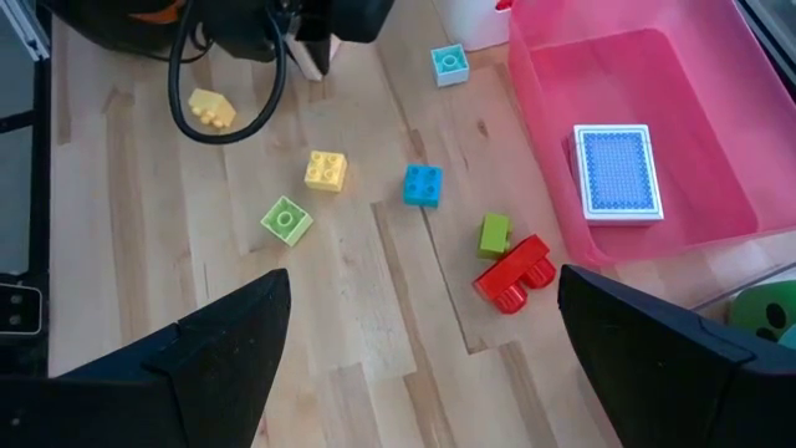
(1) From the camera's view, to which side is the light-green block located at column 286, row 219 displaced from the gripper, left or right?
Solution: Left
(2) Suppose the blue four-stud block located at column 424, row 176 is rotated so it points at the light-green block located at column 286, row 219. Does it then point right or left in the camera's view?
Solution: Left
